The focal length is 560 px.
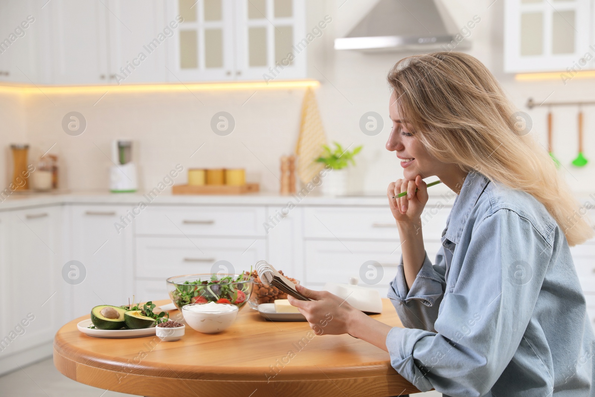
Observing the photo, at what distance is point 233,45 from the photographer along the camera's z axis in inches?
131

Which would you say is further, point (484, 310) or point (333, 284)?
point (333, 284)

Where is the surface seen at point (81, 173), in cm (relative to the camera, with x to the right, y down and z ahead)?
(-154, -18, 396)

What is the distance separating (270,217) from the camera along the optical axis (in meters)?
3.12

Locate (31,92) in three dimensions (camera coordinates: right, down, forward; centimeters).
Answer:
(-190, -76, 397)

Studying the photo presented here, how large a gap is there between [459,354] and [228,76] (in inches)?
106

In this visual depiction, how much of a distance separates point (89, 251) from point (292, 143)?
4.70 ft

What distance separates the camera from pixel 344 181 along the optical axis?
334cm

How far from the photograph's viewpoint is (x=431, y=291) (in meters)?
1.35

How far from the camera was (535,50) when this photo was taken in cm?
302

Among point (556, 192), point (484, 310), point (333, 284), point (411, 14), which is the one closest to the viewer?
point (484, 310)

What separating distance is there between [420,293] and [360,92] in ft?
7.87

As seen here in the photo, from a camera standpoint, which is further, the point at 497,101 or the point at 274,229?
the point at 274,229

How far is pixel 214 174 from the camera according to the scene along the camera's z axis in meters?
3.56

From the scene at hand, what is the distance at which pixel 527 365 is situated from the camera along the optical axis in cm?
101

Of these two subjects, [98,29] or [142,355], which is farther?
[98,29]

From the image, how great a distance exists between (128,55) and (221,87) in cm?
61

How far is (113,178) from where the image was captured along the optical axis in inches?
143

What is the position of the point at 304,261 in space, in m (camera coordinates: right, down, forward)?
(0.04, 0.35, 3.11)

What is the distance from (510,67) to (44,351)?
123 inches

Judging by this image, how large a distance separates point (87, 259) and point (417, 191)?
2534 millimetres

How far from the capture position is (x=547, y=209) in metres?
1.11

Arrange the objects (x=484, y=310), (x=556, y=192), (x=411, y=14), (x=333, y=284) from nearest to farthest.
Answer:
1. (x=484, y=310)
2. (x=556, y=192)
3. (x=333, y=284)
4. (x=411, y=14)
